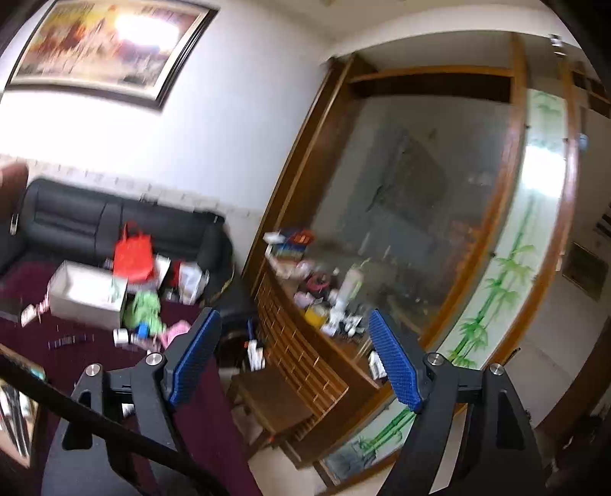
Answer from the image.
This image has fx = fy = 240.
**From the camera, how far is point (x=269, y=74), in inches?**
60.1 in

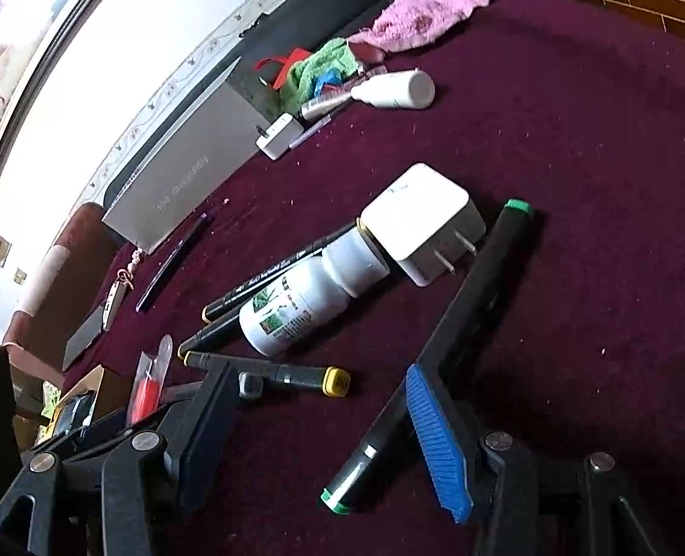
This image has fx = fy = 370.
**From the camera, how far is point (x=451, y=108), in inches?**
9.4 in

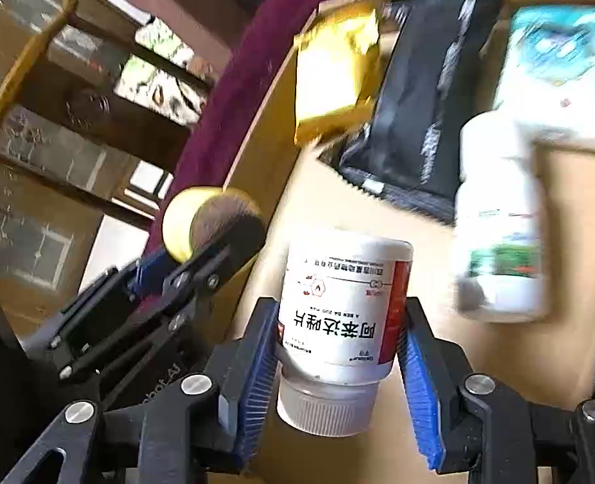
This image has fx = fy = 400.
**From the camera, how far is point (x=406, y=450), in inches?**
5.8 in

